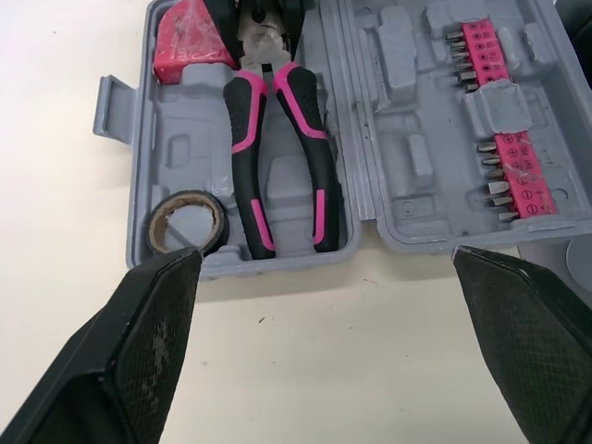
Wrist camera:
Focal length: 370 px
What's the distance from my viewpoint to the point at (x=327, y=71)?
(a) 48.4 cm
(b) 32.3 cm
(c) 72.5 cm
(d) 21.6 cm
d
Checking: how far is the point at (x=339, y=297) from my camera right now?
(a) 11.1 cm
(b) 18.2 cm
b
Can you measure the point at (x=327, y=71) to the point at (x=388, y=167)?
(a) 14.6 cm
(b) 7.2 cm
b
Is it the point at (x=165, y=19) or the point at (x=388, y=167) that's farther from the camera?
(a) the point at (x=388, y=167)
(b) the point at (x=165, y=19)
b
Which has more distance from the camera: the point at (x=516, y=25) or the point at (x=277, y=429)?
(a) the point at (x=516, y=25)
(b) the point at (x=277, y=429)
a
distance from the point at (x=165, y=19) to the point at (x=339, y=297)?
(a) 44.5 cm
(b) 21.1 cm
b
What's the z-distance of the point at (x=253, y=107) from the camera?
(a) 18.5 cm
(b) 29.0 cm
a
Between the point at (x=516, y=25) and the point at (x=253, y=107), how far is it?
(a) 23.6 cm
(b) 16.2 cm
b
